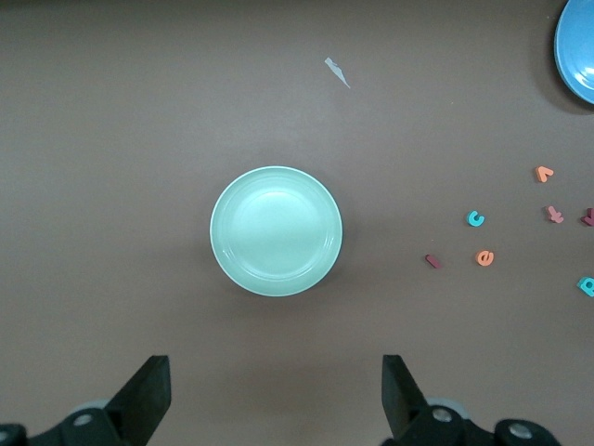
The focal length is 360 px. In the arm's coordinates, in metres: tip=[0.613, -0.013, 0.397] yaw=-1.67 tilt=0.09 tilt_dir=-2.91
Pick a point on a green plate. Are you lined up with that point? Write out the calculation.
Green plate: at (276, 231)
Spot straight below the gripper: (285, 223)
Error right in the picture ≈ -0.015 m
Error up in the picture ≈ -0.013 m
Picture right, in the arm's axes = (cos(yaw), sin(yaw)) = (cos(-1.67), sin(-1.67)) = (-0.099, -0.995)
Picture up, in the arm's axes = (-sin(yaw), cos(yaw)) = (0.995, -0.099)
Move = error right × picture right + error up × picture up = -0.015 × (-0.099, -0.995) + (-0.013) × (0.995, -0.099) = (-0.011, 0.016) m
Goal = tip + move = (0.613, -0.013) + (-0.011, 0.016) = (0.602, 0.003) m
Distance to move = √((-0.011)² + 0.016²) = 0.019 m
Lined up (within 0.02 m)? 0.019 < 0.02, so yes
